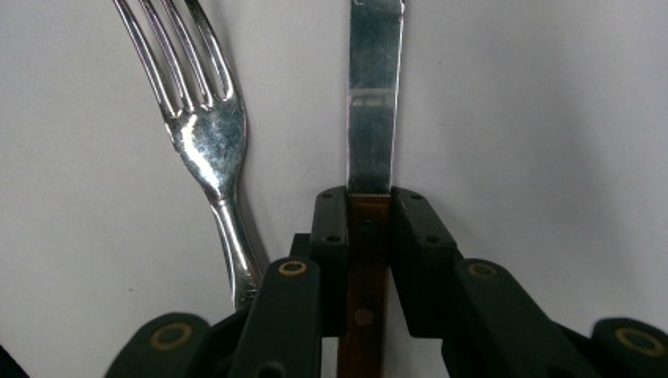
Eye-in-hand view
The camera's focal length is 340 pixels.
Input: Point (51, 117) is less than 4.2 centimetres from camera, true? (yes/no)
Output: No.
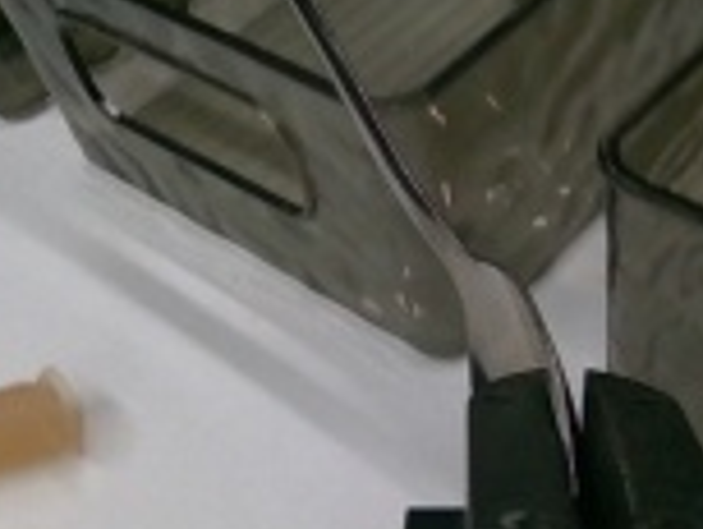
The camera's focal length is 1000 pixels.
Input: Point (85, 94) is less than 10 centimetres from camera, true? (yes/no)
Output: No.
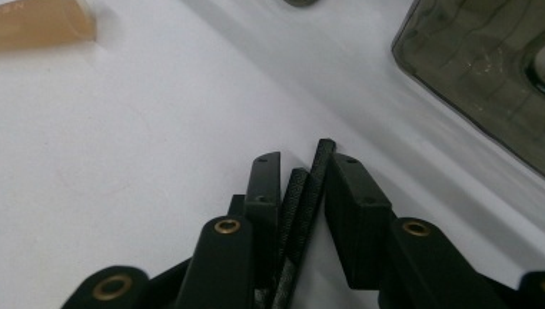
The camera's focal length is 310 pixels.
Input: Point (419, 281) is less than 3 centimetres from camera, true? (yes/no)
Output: No.
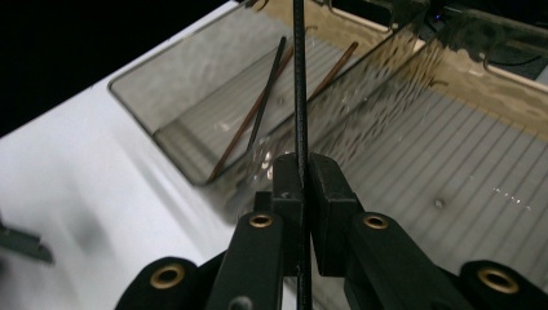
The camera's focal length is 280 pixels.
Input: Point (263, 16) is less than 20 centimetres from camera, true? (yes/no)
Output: No.
